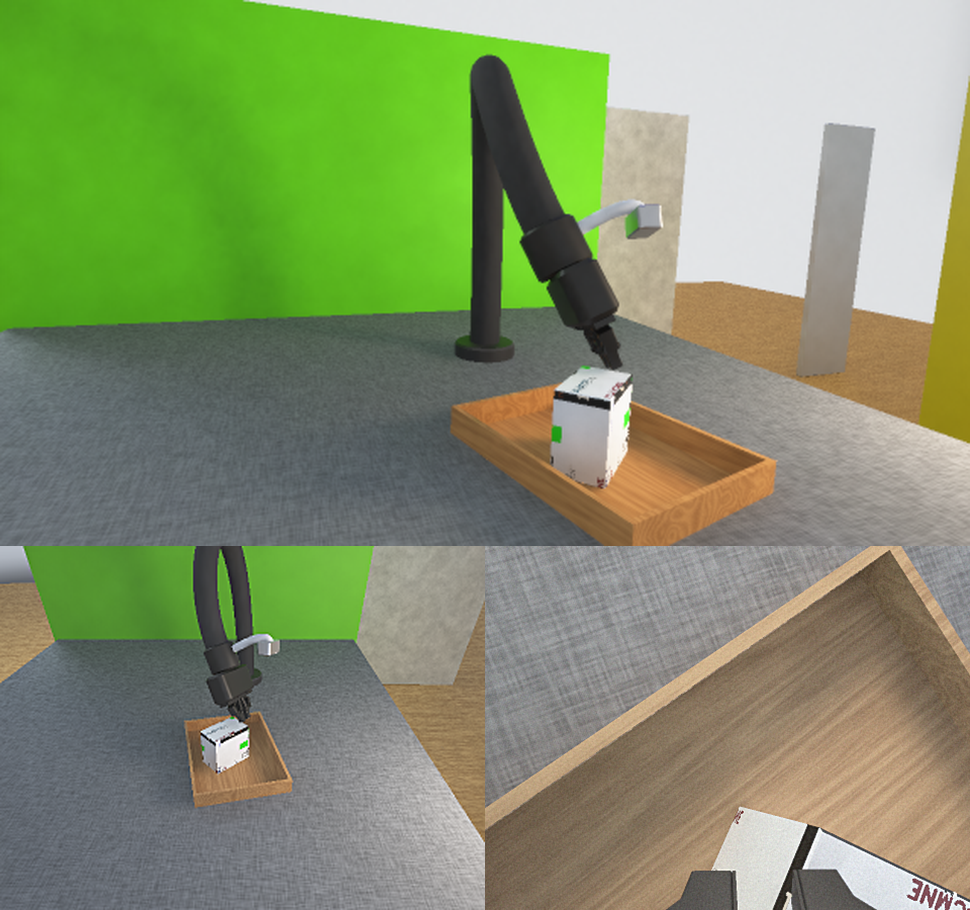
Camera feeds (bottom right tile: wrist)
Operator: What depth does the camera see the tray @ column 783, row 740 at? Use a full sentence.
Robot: From the lens, the tray @ column 783, row 740 is about 21.0cm away.
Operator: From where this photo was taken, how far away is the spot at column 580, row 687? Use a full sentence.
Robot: In camera coordinates, the spot at column 580, row 687 has a depth of 19.4cm.
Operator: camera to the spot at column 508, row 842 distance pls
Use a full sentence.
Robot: From where the picture was taken, the spot at column 508, row 842 is about 18.1cm away.
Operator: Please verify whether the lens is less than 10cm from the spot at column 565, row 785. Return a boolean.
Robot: False
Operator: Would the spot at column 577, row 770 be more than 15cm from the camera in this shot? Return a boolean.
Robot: True
